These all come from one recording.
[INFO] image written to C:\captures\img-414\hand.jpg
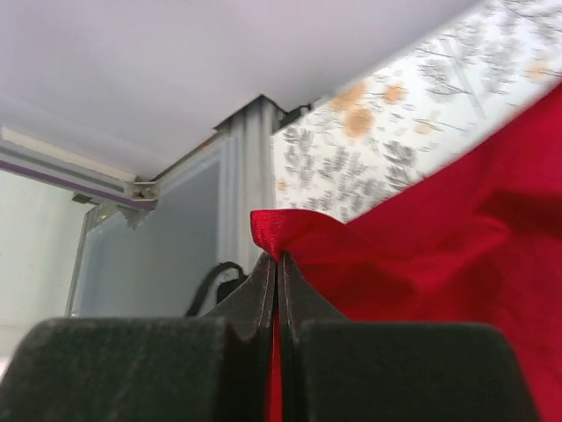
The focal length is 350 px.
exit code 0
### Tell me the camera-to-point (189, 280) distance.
42.5cm

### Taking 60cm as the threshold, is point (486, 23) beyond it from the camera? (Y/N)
N

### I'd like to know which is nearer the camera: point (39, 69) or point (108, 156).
Point (39, 69)

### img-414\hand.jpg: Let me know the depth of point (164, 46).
34.4cm

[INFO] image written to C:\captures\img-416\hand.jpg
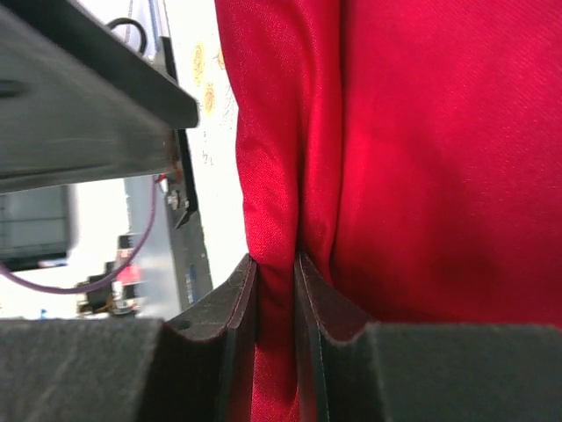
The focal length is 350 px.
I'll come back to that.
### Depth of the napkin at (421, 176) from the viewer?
10.1cm

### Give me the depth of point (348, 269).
13.3cm

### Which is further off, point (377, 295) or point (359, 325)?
Point (377, 295)

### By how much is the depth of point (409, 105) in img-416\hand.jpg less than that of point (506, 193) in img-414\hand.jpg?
10.4cm

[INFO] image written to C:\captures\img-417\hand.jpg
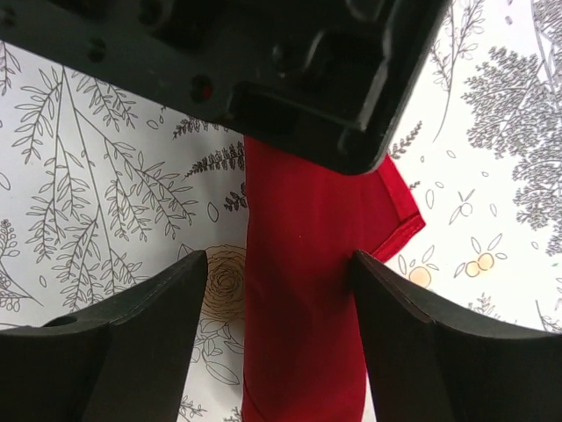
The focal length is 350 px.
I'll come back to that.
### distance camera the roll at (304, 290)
13.6cm

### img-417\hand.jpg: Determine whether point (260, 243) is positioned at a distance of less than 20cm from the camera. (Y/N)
Y

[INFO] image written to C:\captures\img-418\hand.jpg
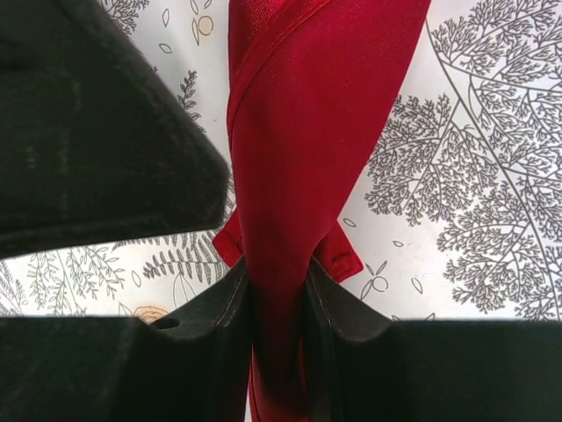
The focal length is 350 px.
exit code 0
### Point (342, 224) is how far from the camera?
14.6cm

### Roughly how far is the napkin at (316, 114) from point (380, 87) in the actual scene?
2.5cm

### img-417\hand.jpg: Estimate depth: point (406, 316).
8.4cm

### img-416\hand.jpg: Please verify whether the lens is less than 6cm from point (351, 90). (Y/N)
N

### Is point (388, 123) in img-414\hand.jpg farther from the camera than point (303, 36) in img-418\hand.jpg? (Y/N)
Y

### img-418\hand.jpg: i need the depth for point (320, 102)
10.1cm

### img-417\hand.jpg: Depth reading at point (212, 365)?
17.5cm

